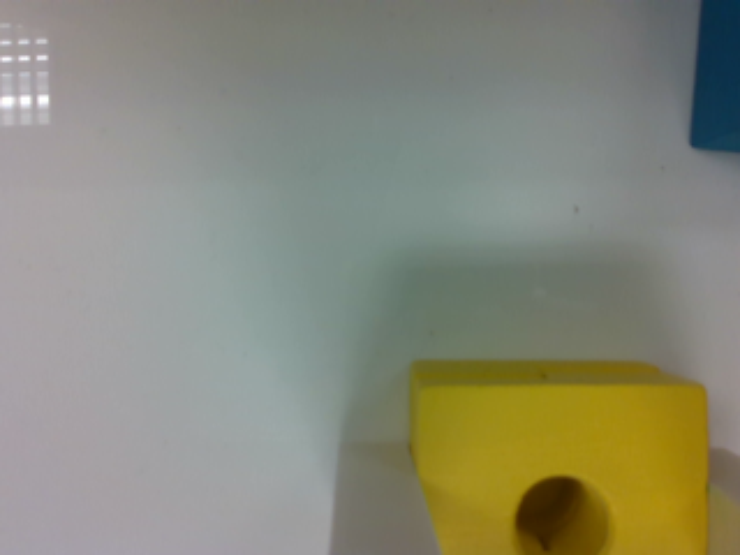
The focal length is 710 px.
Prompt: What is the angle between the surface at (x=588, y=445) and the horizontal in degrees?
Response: 3

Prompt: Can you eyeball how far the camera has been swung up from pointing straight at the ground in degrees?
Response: 1

